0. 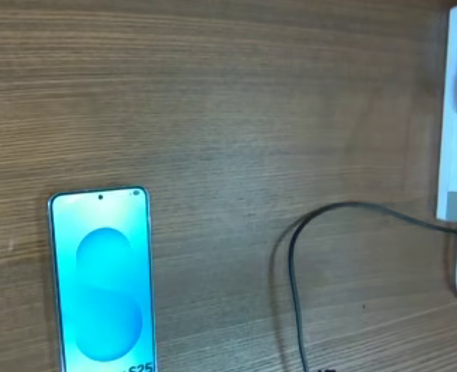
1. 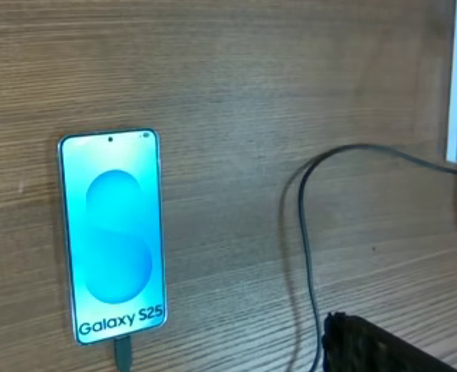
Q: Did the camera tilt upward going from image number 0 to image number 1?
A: no
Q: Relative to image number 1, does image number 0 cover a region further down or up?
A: up
